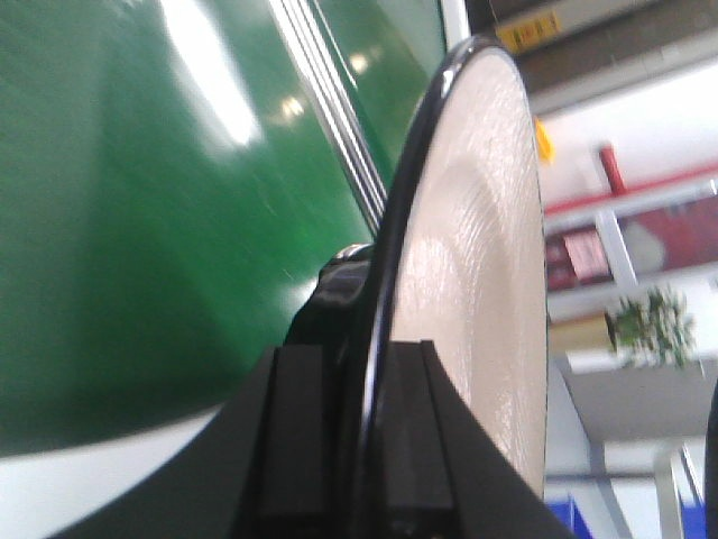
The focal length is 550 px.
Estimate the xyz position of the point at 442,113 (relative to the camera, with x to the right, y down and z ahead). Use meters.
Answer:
(0.022, -0.029, 0.121)

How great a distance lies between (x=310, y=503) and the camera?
0.074 metres

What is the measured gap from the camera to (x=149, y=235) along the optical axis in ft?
1.307

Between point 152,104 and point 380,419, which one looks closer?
point 380,419

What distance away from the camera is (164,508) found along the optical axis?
0.212 feet

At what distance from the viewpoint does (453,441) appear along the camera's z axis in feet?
0.268

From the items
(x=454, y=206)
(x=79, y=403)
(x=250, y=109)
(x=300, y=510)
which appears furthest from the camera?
(x=250, y=109)

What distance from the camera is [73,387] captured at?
32.8 centimetres

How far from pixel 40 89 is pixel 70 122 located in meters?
0.025

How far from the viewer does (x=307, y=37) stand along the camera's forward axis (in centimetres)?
63.3

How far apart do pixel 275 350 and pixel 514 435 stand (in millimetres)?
162

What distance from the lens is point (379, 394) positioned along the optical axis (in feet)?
0.296

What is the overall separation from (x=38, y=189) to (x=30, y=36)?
0.342 feet

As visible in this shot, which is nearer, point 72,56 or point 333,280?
point 333,280

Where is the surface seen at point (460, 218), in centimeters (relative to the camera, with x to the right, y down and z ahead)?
(3.9, -1.0, 18.6)

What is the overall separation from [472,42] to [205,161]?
0.354 m

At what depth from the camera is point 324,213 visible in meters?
0.614

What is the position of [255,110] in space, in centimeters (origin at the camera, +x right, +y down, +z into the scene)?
(-8.6, -13.3, 53.9)

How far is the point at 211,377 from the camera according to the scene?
16.58 inches

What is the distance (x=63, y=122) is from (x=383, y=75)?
559 mm

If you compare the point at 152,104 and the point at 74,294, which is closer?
the point at 74,294

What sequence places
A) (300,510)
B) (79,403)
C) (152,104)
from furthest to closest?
(152,104) > (79,403) > (300,510)

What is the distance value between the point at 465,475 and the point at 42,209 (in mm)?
328
